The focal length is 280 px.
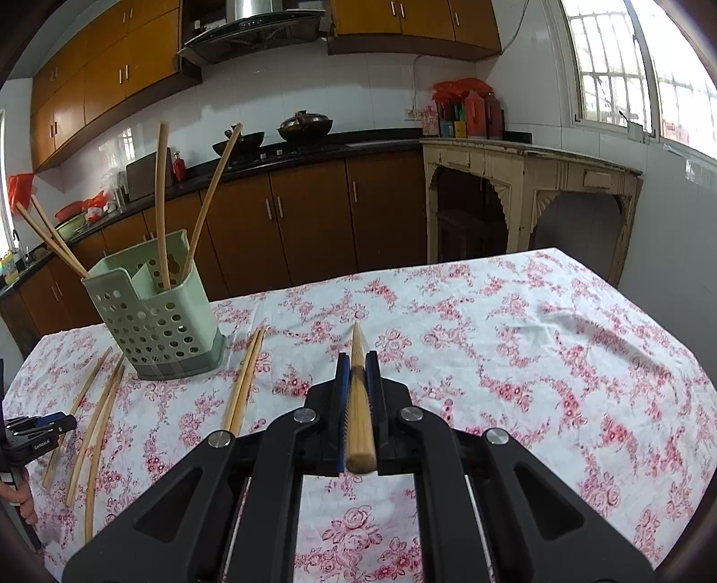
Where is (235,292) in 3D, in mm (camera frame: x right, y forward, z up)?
(-713, 1493, -5)

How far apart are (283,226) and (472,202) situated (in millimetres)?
1019

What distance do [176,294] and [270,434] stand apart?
21.1 centimetres

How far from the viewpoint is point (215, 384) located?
25.0cm

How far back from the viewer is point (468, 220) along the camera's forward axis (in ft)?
3.63

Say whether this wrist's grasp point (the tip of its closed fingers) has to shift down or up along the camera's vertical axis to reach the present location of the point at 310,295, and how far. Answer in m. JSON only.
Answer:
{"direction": "up", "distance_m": 0.030}

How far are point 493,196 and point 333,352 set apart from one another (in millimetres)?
1528

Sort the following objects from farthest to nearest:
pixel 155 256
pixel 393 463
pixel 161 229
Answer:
pixel 155 256, pixel 161 229, pixel 393 463

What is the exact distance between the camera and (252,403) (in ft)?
0.75

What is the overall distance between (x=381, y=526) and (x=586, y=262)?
160.0 centimetres

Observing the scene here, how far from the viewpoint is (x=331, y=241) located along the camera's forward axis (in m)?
1.45

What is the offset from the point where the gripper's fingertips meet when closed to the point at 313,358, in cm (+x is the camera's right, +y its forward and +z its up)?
(-4.7, 14.9, -3.3)

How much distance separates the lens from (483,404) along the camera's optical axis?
20.4 cm

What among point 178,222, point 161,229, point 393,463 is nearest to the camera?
point 393,463

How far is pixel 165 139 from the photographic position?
12.0 cm

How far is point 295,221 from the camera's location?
1.36 meters

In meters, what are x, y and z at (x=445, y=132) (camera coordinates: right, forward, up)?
(0.595, 1.593, 1.079)

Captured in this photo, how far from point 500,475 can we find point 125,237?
180.9 cm

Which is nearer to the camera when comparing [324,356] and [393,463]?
[393,463]

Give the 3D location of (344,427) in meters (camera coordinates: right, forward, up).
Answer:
(-0.004, 0.076, -0.041)

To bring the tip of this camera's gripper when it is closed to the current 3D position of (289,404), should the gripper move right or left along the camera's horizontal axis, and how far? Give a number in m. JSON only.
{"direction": "left", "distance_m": 0.062}

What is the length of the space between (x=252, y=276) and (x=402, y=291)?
4.193ft

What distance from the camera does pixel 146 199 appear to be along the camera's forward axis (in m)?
1.26

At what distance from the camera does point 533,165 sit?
22.75 inches

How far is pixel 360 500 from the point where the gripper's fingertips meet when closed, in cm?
10.7

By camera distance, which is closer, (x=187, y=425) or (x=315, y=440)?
(x=315, y=440)

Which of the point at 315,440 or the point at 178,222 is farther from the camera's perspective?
the point at 178,222
